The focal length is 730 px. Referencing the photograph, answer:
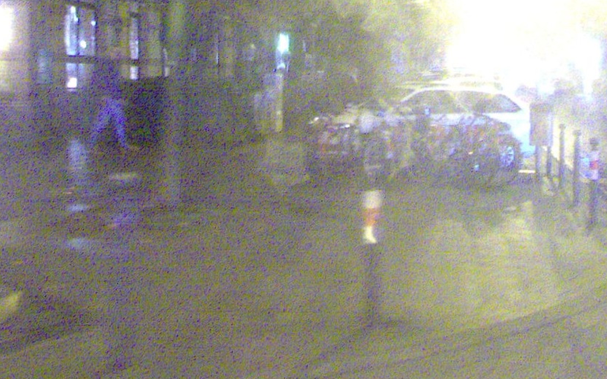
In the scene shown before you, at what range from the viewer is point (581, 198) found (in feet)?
33.1

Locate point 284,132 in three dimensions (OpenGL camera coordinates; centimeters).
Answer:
(-47, 131, -1740)

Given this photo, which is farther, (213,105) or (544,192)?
(213,105)

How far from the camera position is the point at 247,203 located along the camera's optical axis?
27.2ft

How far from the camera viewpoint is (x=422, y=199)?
30.4ft

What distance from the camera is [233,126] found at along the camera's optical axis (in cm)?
1460

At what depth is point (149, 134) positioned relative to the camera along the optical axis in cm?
1373

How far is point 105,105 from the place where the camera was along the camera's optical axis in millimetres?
12293

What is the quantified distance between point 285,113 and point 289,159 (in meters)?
7.26

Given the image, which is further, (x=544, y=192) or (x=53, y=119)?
(x=53, y=119)

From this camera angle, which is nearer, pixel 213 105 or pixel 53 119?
pixel 213 105

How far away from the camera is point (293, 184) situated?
9.63 metres

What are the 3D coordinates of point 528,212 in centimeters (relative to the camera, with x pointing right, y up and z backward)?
(249, -22, -875)

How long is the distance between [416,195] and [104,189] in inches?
154

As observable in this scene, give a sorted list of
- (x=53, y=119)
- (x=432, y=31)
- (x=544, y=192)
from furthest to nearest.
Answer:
(x=432, y=31), (x=53, y=119), (x=544, y=192)

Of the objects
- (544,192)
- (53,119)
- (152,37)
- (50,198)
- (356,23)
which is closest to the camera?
(50,198)

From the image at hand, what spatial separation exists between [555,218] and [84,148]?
7987 millimetres

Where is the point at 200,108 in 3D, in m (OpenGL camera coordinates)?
(-2.01, 1.51, -14.01)

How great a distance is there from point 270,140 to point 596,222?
8279mm

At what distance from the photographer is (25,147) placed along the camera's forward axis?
12.6 metres

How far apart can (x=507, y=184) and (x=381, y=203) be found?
122 inches

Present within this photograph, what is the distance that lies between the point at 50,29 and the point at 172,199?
9253 mm

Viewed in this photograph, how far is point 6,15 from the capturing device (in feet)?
45.6
